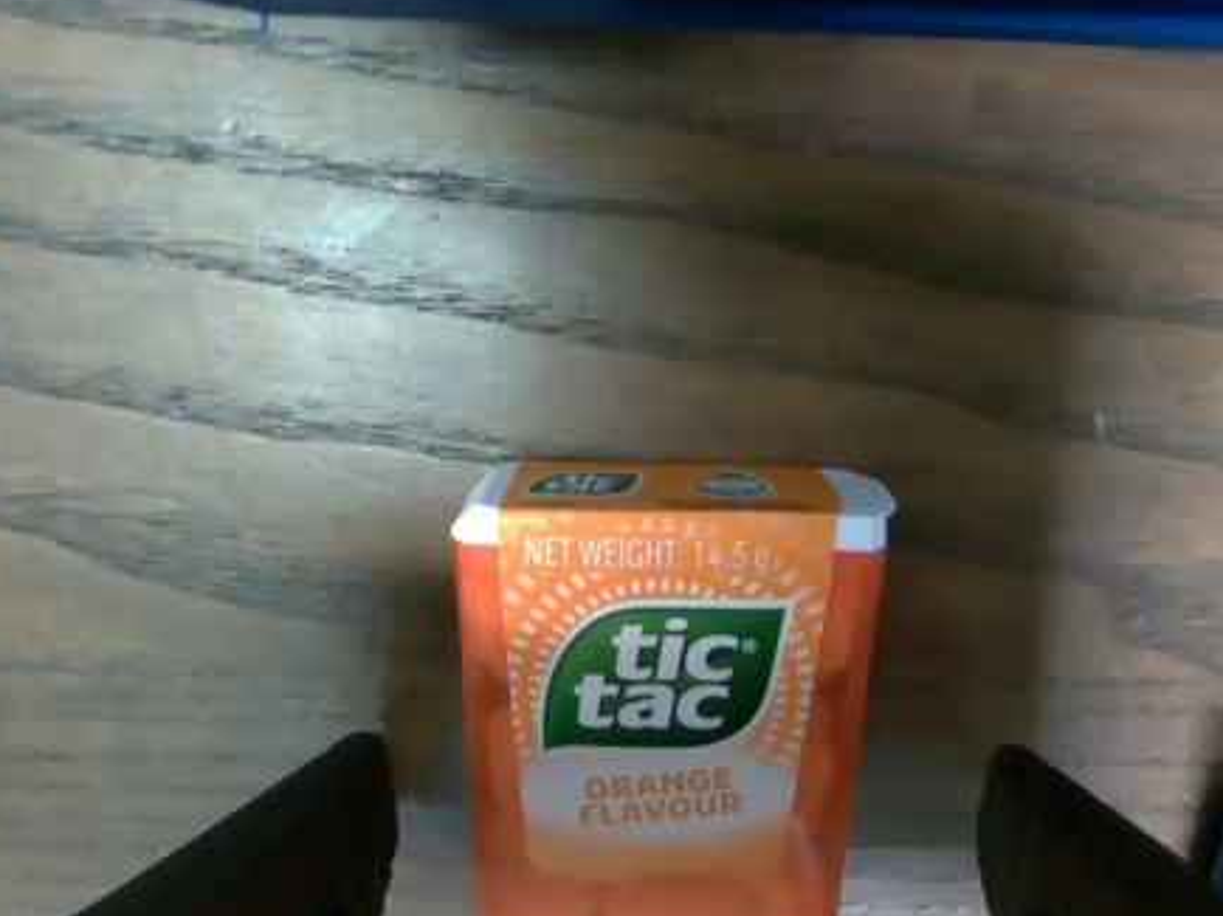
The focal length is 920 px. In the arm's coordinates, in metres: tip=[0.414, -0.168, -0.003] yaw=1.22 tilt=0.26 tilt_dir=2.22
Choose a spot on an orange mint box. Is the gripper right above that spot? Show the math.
Orange mint box: at (666, 717)
Going straight down, the gripper lands at: (670, 802)
Gap right in the image ≈ -0.001 m
Gap up in the image ≈ 0.018 m
Image right, in the arm's axes = (cos(yaw), sin(yaw)) = (cos(1.22), sin(1.22)) = (0.344, 0.939)
Image up, in the arm's axes = (-sin(yaw), cos(yaw)) = (-0.939, 0.344)
Move = gap right × image right + gap up × image up = -0.001 × (0.344, 0.939) + 0.018 × (-0.939, 0.344) = (-0.017, 0.005) m
New position = tip + move = (0.414, -0.168) + (-0.017, 0.005) = (0.397, -0.163) m
Length of the move = √((-0.017)² + 0.005²) = 0.018 m
Lined up (within 0.02 m)? 0.018 < 0.02, so yes
